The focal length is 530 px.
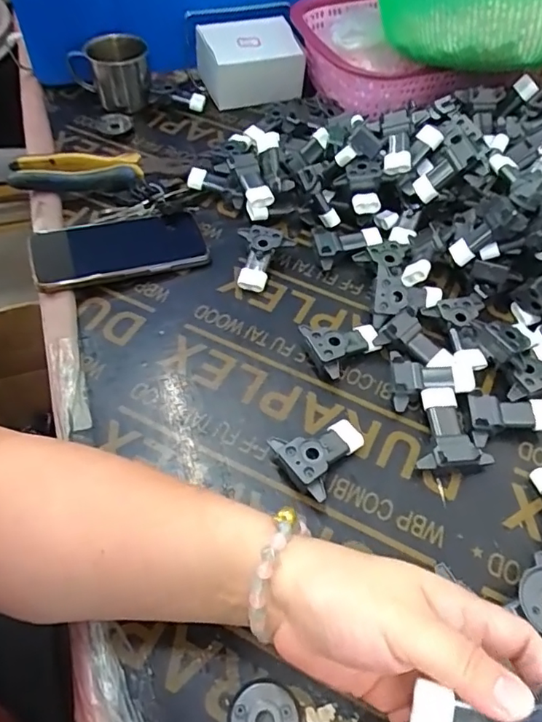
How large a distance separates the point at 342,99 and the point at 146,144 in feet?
0.776

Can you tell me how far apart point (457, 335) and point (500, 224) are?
0.328 feet

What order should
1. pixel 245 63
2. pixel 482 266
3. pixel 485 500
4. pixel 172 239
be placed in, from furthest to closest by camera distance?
pixel 245 63 → pixel 172 239 → pixel 482 266 → pixel 485 500

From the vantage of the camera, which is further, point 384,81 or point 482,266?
point 384,81

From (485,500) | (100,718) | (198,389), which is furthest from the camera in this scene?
(198,389)

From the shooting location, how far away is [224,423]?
424 millimetres

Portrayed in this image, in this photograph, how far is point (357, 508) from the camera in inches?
15.35

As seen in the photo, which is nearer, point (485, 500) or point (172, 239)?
point (485, 500)

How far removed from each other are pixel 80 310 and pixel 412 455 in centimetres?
31.6

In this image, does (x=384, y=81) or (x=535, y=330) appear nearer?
(x=535, y=330)

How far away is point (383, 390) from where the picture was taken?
0.449 meters

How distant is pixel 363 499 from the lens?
15.51 inches

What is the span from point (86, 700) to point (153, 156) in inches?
20.69

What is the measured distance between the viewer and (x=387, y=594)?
0.799 ft

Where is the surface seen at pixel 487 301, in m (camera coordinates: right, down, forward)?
(0.203, -0.055, 0.498)

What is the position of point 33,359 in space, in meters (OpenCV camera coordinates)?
(-0.344, -0.002, 0.772)

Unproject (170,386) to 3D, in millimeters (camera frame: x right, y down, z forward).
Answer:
(-83, 21, 442)

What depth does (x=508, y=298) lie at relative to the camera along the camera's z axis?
1.627 ft

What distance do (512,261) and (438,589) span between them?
0.345m

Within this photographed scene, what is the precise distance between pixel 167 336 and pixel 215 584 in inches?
9.74

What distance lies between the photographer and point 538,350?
18.00 inches

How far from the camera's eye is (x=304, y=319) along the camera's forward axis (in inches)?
19.05

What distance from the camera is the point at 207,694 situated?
0.318 metres
